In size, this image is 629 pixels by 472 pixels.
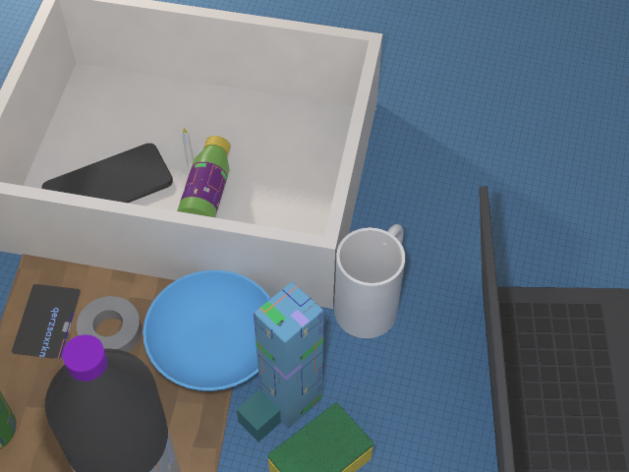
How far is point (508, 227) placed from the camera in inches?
47.11

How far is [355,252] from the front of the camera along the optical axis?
109.0 centimetres

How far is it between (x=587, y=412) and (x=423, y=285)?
222mm

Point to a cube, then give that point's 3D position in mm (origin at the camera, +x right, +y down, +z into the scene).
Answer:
(258, 415), at (-55, 178, 1034)

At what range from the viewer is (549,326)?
1111 mm

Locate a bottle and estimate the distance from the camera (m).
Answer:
(206, 179), 1.173 m

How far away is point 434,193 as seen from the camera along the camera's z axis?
1.22m

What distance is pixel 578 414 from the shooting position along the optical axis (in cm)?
105.6

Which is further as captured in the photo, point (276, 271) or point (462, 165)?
point (462, 165)

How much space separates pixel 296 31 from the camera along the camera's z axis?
1204 millimetres

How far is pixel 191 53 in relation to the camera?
127.0 cm

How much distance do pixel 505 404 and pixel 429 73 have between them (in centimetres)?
57.9

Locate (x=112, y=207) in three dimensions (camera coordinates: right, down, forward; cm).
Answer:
(-20.6, -2.9, 106.3)

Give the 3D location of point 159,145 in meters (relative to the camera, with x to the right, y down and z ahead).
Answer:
(-0.187, -0.110, 1.257)

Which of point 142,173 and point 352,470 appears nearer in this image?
point 352,470

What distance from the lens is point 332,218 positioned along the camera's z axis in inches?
41.61

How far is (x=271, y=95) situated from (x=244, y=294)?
301 millimetres

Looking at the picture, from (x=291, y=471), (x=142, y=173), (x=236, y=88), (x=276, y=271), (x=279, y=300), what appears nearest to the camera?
(x=279, y=300)

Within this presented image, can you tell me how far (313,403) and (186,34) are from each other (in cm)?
47.4
